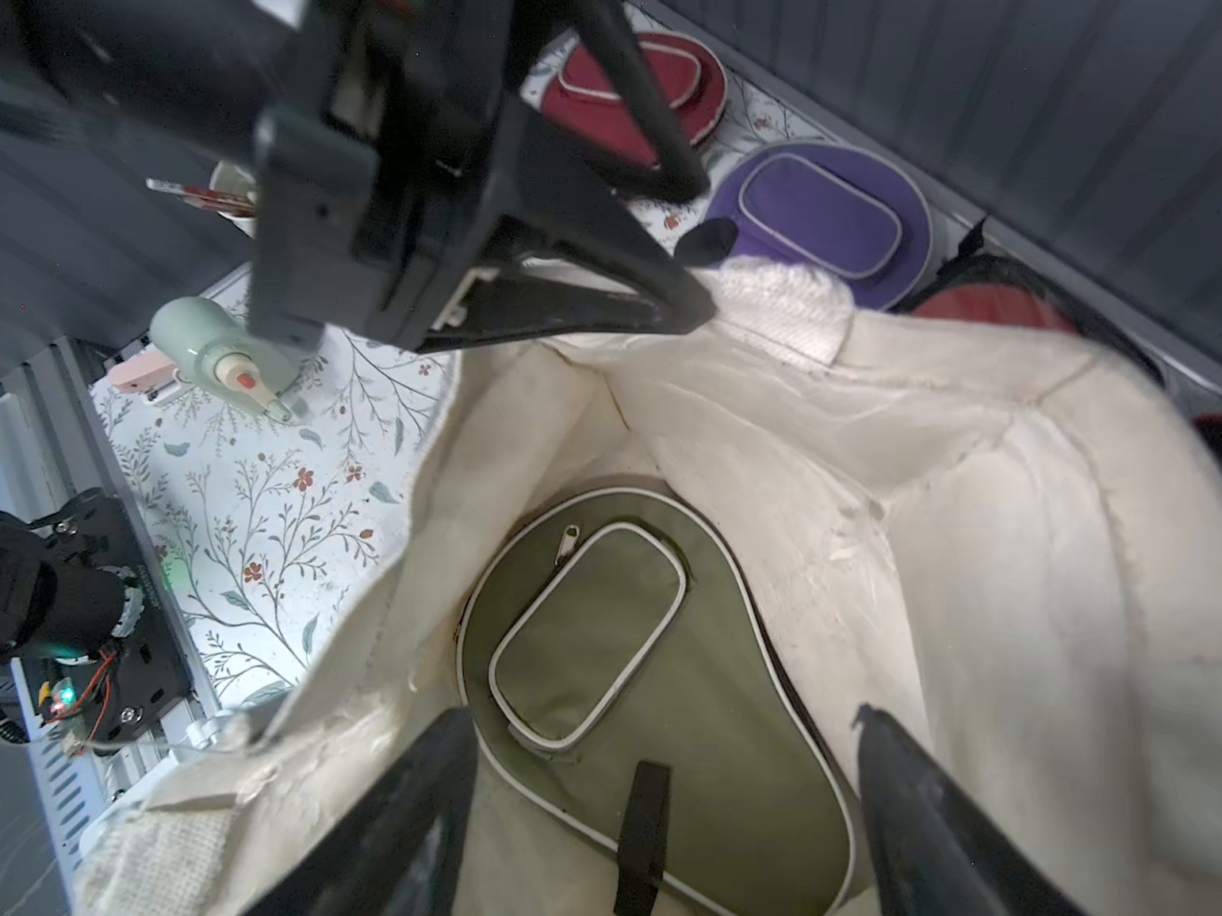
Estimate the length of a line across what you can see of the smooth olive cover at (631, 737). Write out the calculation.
Physical size ~ 16.6 cm
Endpoints: (521, 793), (780, 664)
Size in pixels = sqrt((780 - 521)**2 + (793 - 664)**2) = 289 px
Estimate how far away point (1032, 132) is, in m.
0.417
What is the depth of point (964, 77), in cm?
43.3
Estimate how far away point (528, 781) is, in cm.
31.2
